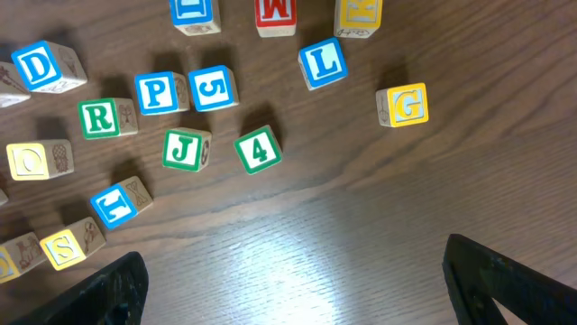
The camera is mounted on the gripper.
If something struck the green-faced cube located at (106, 113) on its right as seen in the photo, would the green-faced cube located at (106, 113) move toward the edge or the middle of the frame?
the edge

Which side of the wooden block located at (41, 161) is its far side from the gripper, right or left, as the camera sees it?
left

